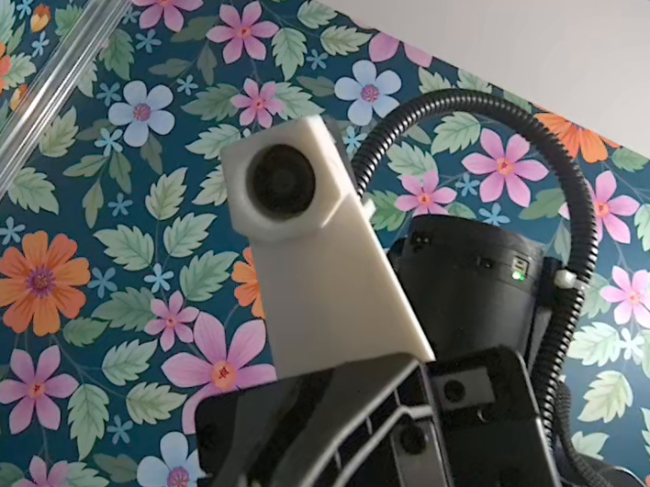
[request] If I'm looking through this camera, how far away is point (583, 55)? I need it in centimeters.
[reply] 93.1
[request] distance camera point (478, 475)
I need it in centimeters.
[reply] 18.1
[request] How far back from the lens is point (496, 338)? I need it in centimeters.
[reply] 25.6
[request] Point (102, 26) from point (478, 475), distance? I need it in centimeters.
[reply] 76.0
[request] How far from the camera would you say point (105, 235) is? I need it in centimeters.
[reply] 74.0
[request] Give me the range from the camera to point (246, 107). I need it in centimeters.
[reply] 80.2
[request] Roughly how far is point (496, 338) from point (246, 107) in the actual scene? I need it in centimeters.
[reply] 60.8
